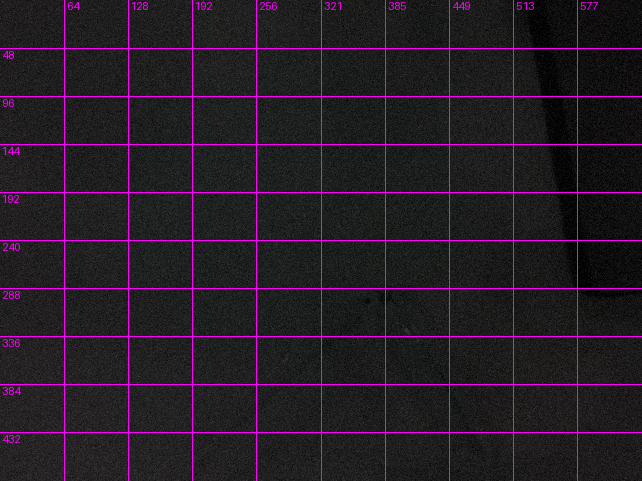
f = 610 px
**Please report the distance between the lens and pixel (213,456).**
Depth: 0.250 m.

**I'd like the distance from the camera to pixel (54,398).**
0.250 m.

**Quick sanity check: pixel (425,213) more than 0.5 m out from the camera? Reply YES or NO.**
NO

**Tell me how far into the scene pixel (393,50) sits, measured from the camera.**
Roughly 0.276 m.

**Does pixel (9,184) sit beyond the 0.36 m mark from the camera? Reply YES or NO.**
NO

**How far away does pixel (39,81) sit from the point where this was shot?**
0.265 m from the camera.

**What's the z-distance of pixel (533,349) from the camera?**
Approximately 0.263 m.

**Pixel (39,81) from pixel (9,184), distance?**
I get 0.047 m.

